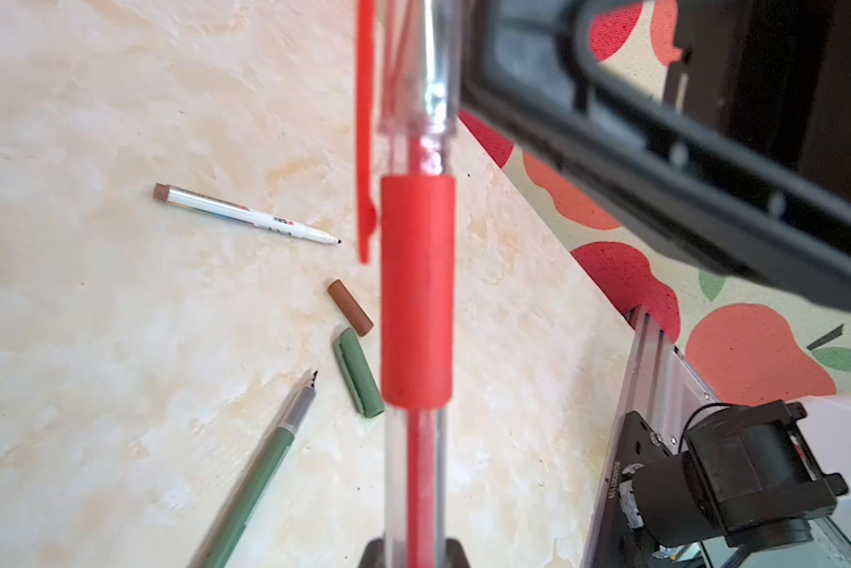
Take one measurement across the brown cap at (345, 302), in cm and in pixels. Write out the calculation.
Actual size: about 4.1 cm
Edges: (331, 283), (367, 332)
Apparent size = sqrt((367 - 331)^2 + (332 - 283)^2) = 61 px
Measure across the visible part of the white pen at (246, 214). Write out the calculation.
Actual size: about 12.9 cm
Edges: (154, 190), (339, 239)
Apparent size = sqrt((339 - 154)^2 + (239 - 190)^2) = 191 px
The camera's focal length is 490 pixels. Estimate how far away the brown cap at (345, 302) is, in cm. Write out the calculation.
Depth = focal length * actual size / apparent size = 490 * 4.1 / 61 = 32.9 cm
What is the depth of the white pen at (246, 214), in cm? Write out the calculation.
Depth = focal length * actual size / apparent size = 490 * 12.9 / 191 = 33.1 cm
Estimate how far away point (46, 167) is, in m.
0.277
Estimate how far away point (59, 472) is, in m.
0.213
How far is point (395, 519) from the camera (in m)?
0.072
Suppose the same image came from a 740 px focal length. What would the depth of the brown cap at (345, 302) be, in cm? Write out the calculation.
Depth = focal length * actual size / apparent size = 740 * 4.1 / 61 = 49.7 cm
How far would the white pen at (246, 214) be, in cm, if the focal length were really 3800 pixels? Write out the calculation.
Depth = focal length * actual size / apparent size = 3800 * 12.9 / 191 = 256.6 cm
